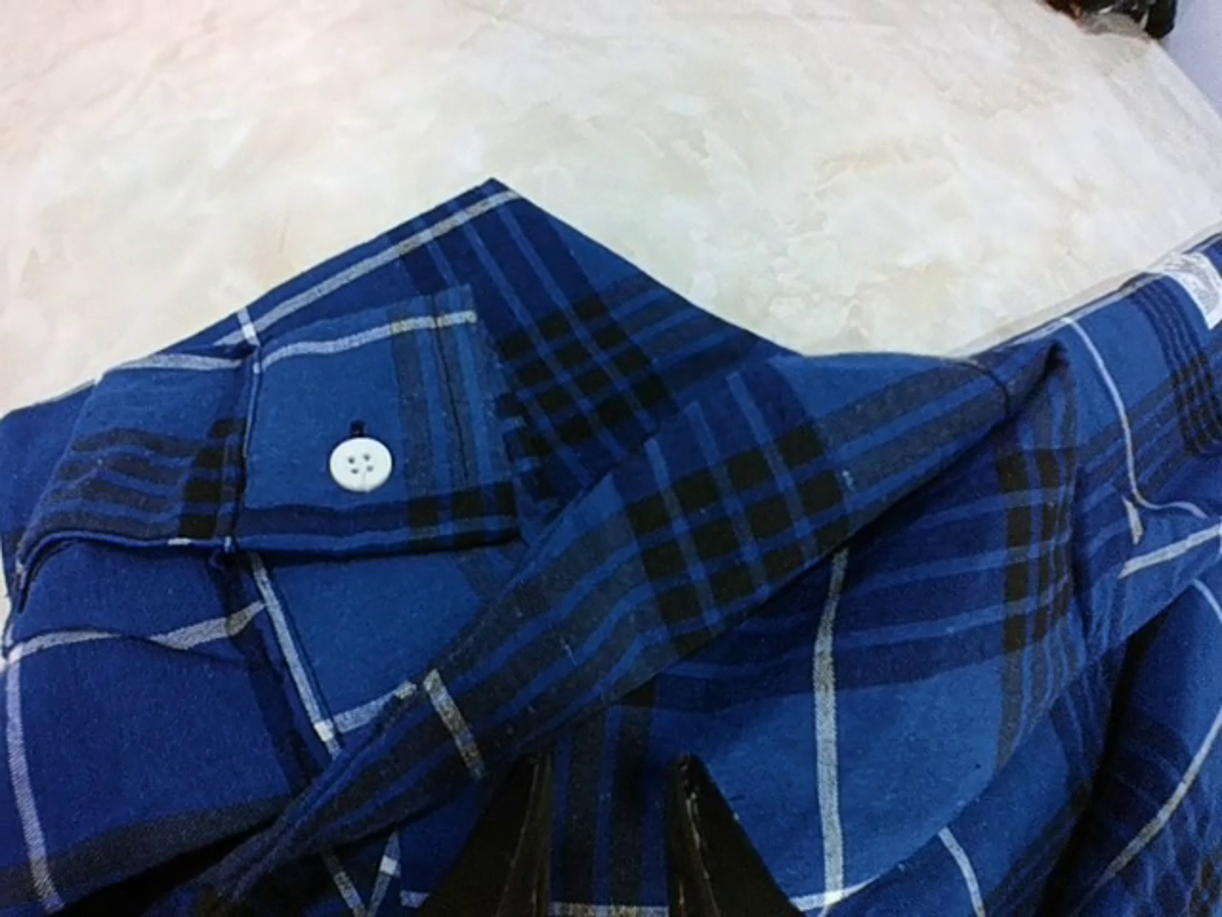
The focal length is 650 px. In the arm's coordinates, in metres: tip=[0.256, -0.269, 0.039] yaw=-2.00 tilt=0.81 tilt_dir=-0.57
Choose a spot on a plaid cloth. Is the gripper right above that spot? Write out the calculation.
Plaid cloth: at (909, 591)
Spot straight below the gripper: (595, 772)
Error right in the picture ≈ 0.054 m
Error up in the picture ≈ 0.030 m
Picture right, in the arm's axes = (cos(yaw), sin(yaw)) = (cos(-2.00), sin(-2.00)) = (-0.416, -0.909)
Picture up, in the arm's axes = (-sin(yaw), cos(yaw)) = (0.909, -0.416)
Move = error right × picture right + error up × picture up = 0.054 × (-0.416, -0.909) + 0.030 × (0.909, -0.416) = (0.005, -0.062) m
Target = tip + move = (0.256, -0.269) + (0.005, -0.062) = (0.261, -0.331) m
Distance to move = √(0.005² + (-0.062)²) = 0.062 m
Lined up (within 0.02 m)? 0.062 ≥ 0.02, so no
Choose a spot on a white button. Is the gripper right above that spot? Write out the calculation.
White button: at (363, 463)
Spot straight below the gripper: (595, 772)
Error right in the picture ≈ -0.047 m
Error up in the picture ≈ 0.057 m
Picture right, in the arm's axes = (cos(yaw), sin(yaw)) = (cos(-2.00), sin(-2.00)) = (-0.416, -0.909)
Picture up, in the arm's axes = (-sin(yaw), cos(yaw)) = (0.909, -0.416)
Move = error right × picture right + error up × picture up = -0.047 × (-0.416, -0.909) + 0.057 × (0.909, -0.416) = (0.071, 0.019) m
Target = tip + move = (0.256, -0.269) + (0.071, 0.019) = (0.327, -0.250) m
Distance to move = √(0.071² + 0.019²) = 0.073 m
Lined up (within 0.02 m)? 0.073 ≥ 0.02, so no
